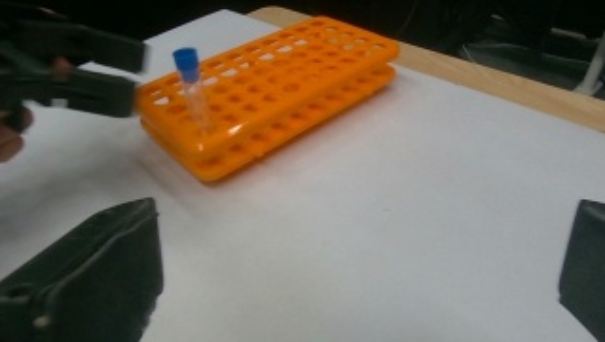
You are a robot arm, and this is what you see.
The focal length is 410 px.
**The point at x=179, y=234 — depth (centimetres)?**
Roughly 30.5 centimeters

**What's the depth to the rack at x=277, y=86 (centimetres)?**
Roughly 36.6 centimeters

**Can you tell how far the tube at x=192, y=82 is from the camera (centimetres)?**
Roughly 28.8 centimeters

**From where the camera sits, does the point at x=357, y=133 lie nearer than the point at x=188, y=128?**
No

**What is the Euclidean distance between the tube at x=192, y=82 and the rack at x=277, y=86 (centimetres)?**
Roughly 9.6 centimeters

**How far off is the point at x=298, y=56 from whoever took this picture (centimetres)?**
Roughly 41.7 centimeters

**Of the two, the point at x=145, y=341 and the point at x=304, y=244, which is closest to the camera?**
The point at x=145, y=341

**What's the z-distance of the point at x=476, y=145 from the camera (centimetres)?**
Roughly 35.9 centimeters

